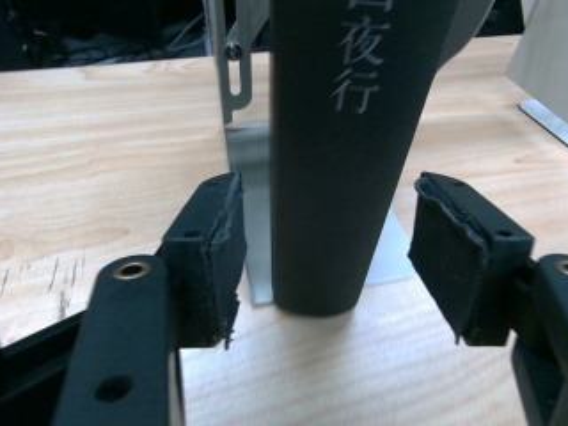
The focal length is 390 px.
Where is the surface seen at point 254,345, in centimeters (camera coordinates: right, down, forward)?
(-1.2, 5.4, 15.9)

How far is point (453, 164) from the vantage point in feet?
0.79

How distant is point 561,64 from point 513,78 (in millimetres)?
39

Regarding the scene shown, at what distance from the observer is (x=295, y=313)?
0.17 m

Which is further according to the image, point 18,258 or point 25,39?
point 25,39

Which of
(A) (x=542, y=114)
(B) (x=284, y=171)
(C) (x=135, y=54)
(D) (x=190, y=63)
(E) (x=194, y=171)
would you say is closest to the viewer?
(B) (x=284, y=171)

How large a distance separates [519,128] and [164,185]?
0.25 metres

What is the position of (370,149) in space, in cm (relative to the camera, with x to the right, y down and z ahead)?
(2.3, -1.7, 10.0)

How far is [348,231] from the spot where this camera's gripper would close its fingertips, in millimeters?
15

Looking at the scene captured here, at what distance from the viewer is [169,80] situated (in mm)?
305

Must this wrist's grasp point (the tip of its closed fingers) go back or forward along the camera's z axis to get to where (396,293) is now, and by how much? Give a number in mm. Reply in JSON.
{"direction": "forward", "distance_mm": 65}

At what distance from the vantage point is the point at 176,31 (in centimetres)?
179.9

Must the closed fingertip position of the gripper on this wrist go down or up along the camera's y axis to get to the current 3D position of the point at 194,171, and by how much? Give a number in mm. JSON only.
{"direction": "up", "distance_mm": 27}

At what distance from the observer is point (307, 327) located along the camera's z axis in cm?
16.4

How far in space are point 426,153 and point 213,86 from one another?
16.8 cm

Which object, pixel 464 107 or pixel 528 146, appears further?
pixel 464 107

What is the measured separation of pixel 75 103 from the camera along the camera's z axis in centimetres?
28.0

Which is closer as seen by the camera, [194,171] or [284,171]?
[284,171]

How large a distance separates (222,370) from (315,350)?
0.04m

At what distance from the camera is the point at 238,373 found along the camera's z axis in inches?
5.93

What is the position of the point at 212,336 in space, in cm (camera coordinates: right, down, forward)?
(-1.5, 2.5, 8.0)

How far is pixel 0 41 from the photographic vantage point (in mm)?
1180

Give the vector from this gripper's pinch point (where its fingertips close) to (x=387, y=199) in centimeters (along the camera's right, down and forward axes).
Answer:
(1.7, -0.6, 1.0)

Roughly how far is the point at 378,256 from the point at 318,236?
74 mm

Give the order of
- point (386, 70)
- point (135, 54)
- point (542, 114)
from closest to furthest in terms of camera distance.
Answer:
point (386, 70) < point (542, 114) < point (135, 54)

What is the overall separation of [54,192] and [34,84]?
0.13 meters

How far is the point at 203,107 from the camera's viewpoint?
28.0 cm
